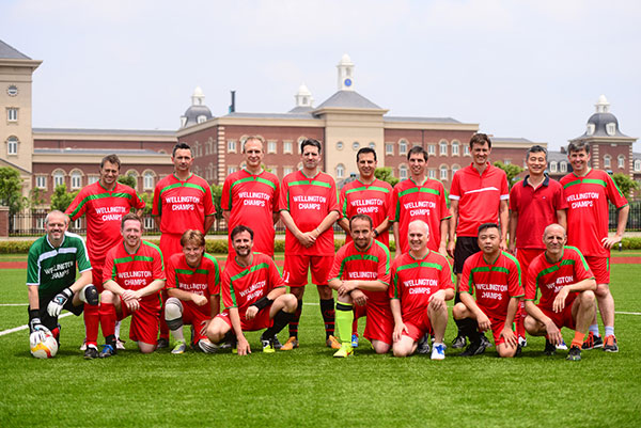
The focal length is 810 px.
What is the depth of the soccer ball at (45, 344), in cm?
761.7
